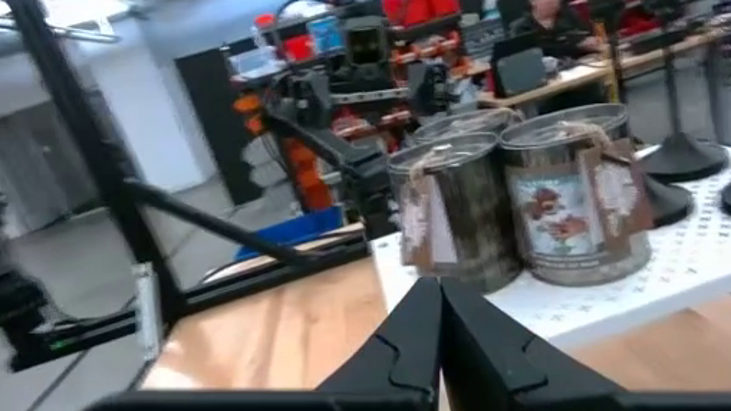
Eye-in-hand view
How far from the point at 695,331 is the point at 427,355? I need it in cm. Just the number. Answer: 42.8
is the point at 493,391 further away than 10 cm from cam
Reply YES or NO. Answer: NO
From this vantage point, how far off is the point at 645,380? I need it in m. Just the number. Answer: 0.351
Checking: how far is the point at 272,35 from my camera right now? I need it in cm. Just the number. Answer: 276.7
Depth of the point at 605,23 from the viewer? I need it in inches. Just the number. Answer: 11.1
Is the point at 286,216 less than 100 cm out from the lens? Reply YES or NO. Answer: NO
